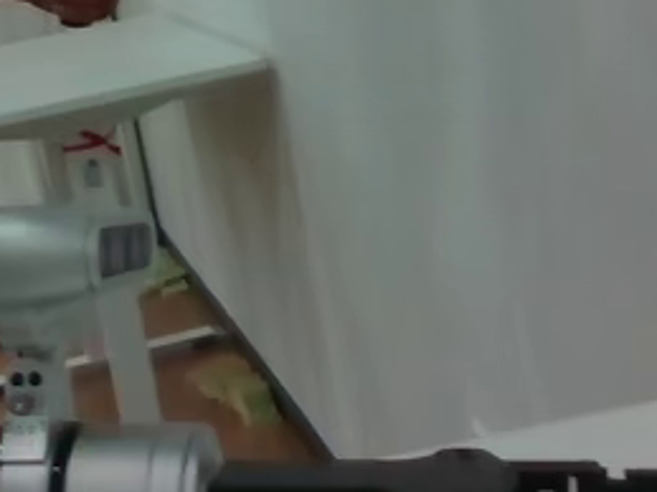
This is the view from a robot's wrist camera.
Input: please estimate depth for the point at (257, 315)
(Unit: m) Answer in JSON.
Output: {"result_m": 2.448}
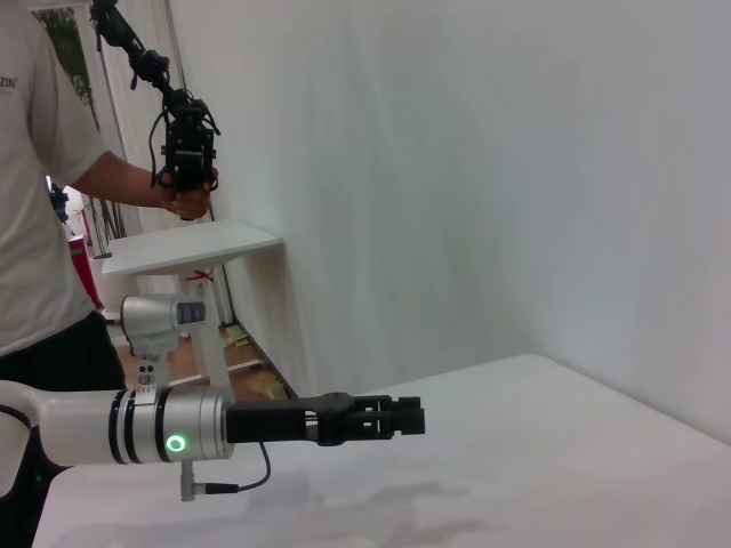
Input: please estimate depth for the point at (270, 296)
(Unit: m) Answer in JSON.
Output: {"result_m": 2.378}
